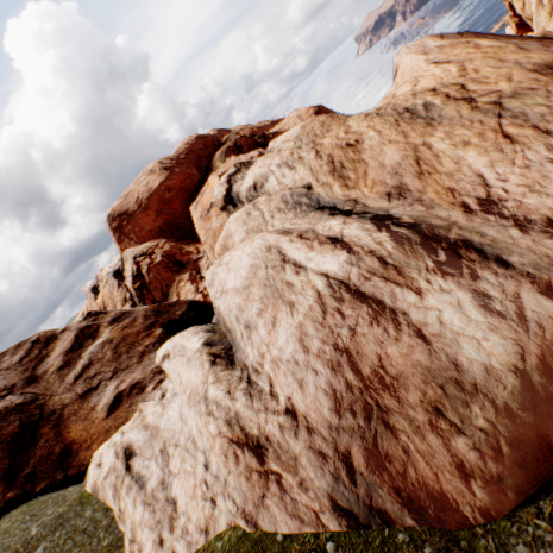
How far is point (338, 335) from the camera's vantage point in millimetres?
3340

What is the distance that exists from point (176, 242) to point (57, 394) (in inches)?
1474

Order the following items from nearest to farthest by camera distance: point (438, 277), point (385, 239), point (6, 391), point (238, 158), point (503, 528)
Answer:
point (503, 528) → point (438, 277) → point (385, 239) → point (6, 391) → point (238, 158)

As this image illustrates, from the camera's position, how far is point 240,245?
189 inches

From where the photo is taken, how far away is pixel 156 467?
411 centimetres

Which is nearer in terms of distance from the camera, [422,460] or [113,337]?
[422,460]

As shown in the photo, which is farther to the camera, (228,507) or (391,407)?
(228,507)

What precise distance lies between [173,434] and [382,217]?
326 cm

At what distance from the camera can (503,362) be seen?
2.77m

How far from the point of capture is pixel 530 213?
3183mm

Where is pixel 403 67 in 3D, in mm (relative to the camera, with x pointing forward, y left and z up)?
(6276, -2211, 3628)

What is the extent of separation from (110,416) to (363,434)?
394 centimetres

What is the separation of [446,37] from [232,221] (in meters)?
4.67

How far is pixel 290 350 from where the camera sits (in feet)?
11.4

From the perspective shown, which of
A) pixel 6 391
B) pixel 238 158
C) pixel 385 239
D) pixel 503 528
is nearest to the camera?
pixel 503 528

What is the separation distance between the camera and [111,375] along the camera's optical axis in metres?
6.13

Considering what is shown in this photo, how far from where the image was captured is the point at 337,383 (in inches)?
126

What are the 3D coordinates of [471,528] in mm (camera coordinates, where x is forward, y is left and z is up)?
(2595, -1355, -1738)

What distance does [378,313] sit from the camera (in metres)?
3.29

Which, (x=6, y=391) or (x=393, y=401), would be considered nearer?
(x=393, y=401)

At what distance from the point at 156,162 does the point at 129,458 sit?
160 feet

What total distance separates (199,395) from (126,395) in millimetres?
2230

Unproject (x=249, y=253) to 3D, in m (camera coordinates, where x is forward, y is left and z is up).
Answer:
(4.42, 0.30, 0.27)
